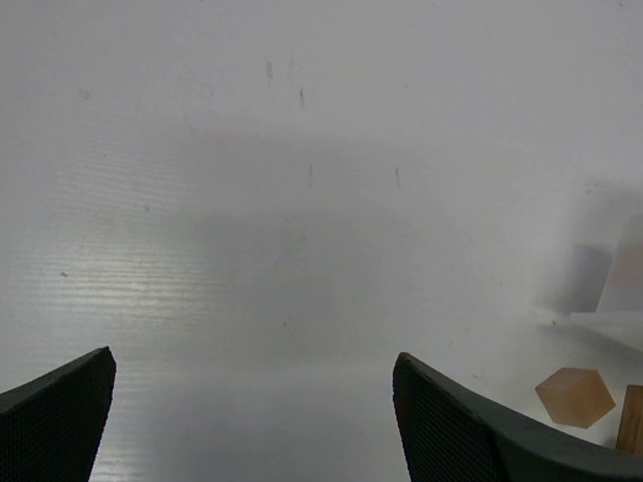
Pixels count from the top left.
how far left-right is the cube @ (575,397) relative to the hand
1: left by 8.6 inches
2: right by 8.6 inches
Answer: 2
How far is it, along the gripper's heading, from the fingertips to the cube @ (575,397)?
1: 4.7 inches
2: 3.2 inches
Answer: 2
